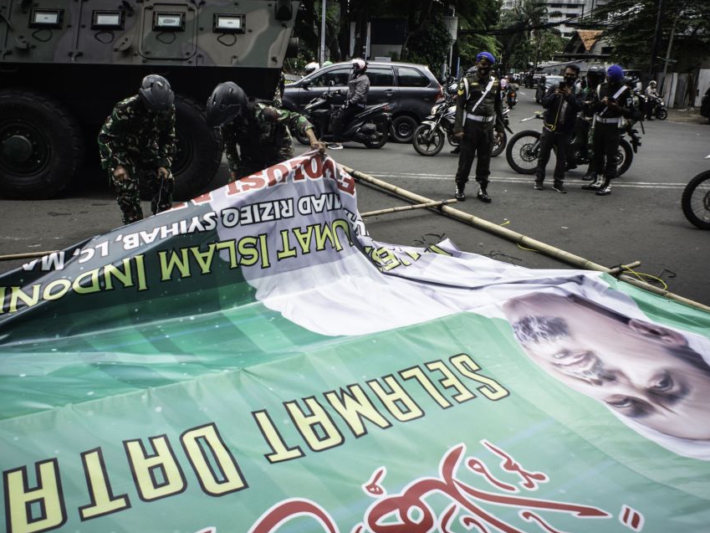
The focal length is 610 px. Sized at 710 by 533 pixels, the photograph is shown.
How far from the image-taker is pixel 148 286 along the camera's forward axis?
3612 mm

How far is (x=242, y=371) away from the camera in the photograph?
3056mm

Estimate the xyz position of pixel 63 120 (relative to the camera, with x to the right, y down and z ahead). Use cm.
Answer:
(-349, -176, 726)

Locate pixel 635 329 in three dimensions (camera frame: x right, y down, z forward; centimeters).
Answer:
(177, 39, 387)

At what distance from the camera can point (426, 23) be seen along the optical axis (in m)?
32.5

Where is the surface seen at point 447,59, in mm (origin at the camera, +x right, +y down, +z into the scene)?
(5855, -13044, 38625)

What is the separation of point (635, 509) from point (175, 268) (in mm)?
2727

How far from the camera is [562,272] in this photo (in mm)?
4488

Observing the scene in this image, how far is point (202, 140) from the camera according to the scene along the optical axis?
751cm

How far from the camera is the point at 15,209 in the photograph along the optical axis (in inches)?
280

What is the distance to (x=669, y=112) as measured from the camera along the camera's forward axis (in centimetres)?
2975

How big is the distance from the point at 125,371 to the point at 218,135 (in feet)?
16.7

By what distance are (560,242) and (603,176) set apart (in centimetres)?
329

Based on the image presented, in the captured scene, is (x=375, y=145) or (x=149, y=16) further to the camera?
(x=375, y=145)

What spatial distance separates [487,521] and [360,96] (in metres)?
10.7

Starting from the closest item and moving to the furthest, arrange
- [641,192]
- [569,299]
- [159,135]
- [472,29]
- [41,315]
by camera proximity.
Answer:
[41,315], [569,299], [159,135], [641,192], [472,29]

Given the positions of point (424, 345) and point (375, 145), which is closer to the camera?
point (424, 345)

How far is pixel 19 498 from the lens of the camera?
219cm

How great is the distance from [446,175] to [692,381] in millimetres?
7198

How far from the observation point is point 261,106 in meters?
5.36

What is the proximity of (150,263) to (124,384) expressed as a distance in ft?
3.11

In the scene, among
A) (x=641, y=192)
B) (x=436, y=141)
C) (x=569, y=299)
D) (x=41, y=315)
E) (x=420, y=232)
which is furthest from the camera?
(x=436, y=141)

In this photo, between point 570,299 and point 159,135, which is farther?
point 159,135
